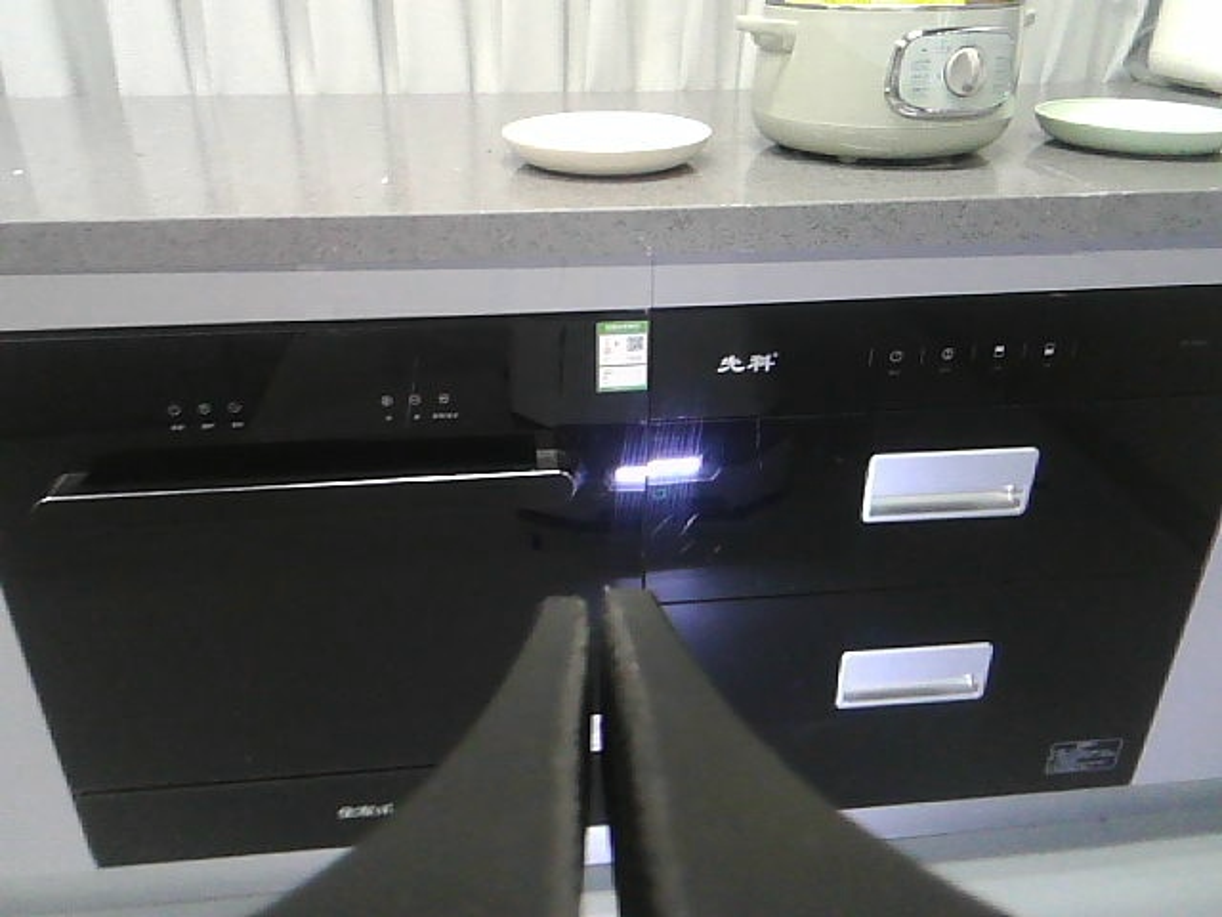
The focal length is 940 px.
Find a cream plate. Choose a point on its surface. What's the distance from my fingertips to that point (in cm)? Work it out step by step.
Where the fingertips would meet: at (590, 653), depth ≈ 12.0 cm
Cream plate: at (592, 153), depth ≈ 80.6 cm
Forward = object depth - fingertip depth = 80.6 - 12.0 = 68.6 cm
Right of the fingertips ≈ 0.3 cm
Down from the fingertips ≈ -25.5 cm
Straight-line distance = sqrt(forward^2 + right^2 + down^2) = sqrt(68.6^2 + 0.3^2 + (-25.5)^2) = 73.2 cm
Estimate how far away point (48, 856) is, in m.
1.01
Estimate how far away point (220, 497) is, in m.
0.81
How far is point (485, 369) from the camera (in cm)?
80.5
